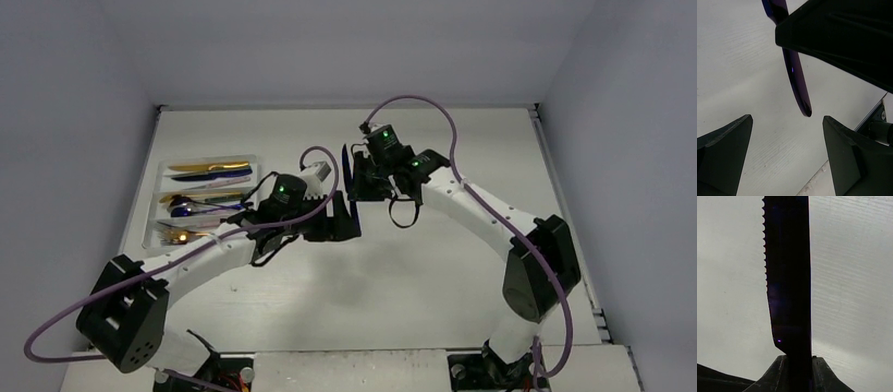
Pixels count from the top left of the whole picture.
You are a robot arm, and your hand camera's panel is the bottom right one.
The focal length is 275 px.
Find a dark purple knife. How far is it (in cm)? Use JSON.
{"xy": [787, 263], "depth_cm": 11.3}
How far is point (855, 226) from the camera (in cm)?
25.5
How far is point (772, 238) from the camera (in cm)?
10.8
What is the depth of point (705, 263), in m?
0.330
